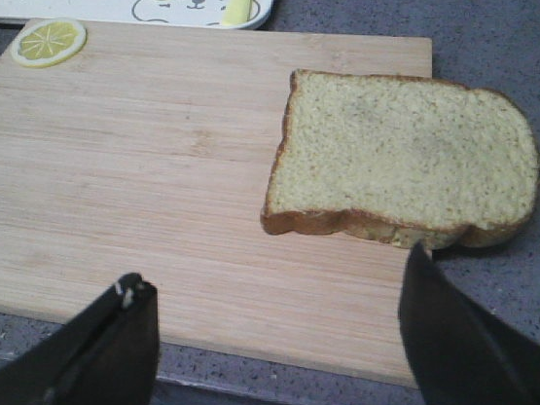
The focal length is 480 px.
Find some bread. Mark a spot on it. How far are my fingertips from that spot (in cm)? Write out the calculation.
Where the fingertips would meet: at (277, 304), depth ≈ 11.7 cm
Bread: at (404, 159), depth ≈ 26.3 cm
Ahead = object depth − fingertip depth = 26.3 − 11.7 = 14.6 cm
Right of the fingertips ≈ 7.3 cm
Down from the fingertips ≈ -3.9 cm
Total distance = √(ahead² + right² + down²) = √(14.6² + 7.3² + (-3.9)²) = 16.8 cm
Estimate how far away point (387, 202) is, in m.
0.25
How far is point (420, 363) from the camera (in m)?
0.10
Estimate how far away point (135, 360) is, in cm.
10.1
